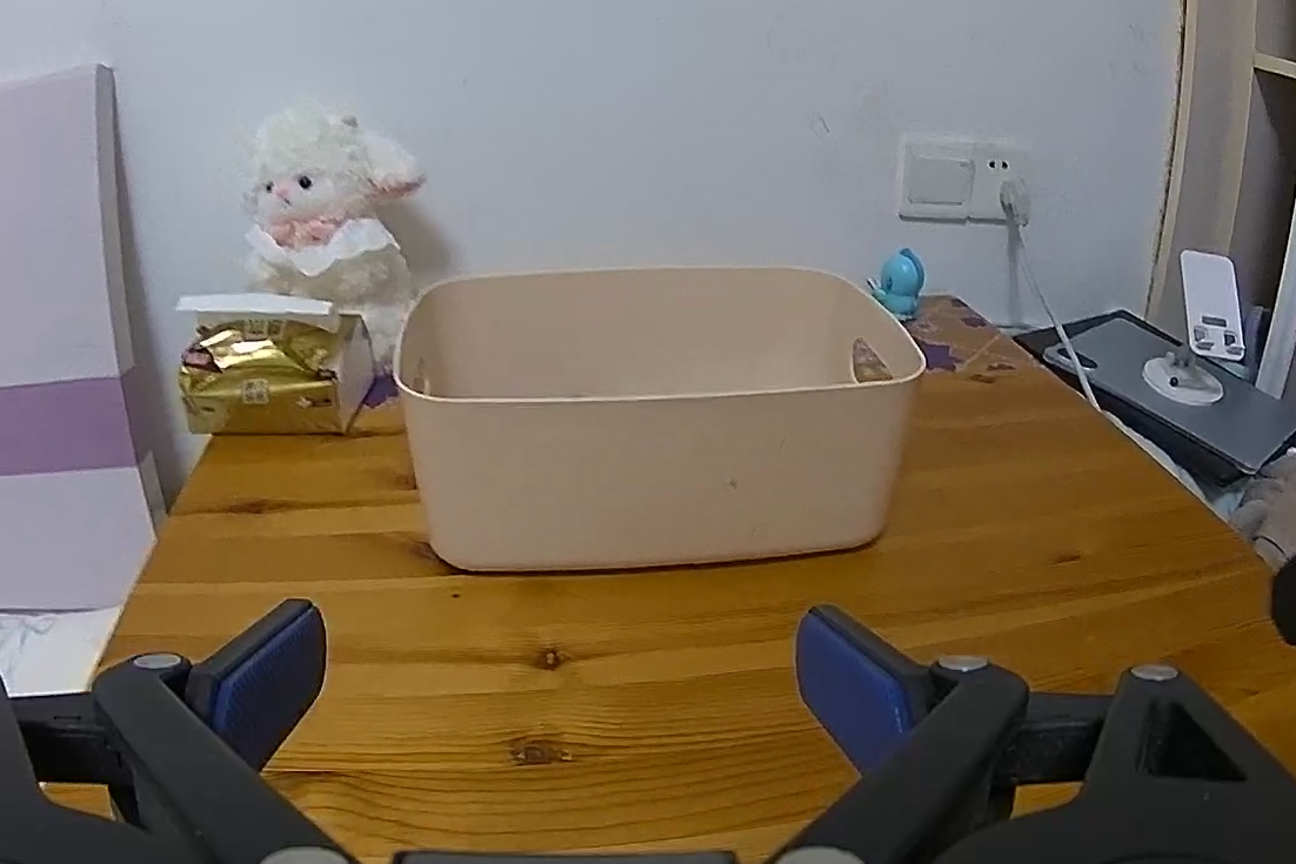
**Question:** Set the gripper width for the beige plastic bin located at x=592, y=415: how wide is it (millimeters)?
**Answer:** The estimated width of the beige plastic bin located at x=592, y=415 is 262 millimeters.

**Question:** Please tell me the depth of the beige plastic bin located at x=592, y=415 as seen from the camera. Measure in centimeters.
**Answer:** The distance between the lens and the beige plastic bin located at x=592, y=415 is 42.5 centimeters.

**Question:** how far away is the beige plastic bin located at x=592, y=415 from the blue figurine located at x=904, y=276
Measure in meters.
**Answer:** The blue figurine located at x=904, y=276 and the beige plastic bin located at x=592, y=415 are 0.512 meters apart.

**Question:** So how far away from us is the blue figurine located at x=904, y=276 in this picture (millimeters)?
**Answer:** Relative to the camera, the blue figurine located at x=904, y=276 sits at a depth of 805 millimeters.

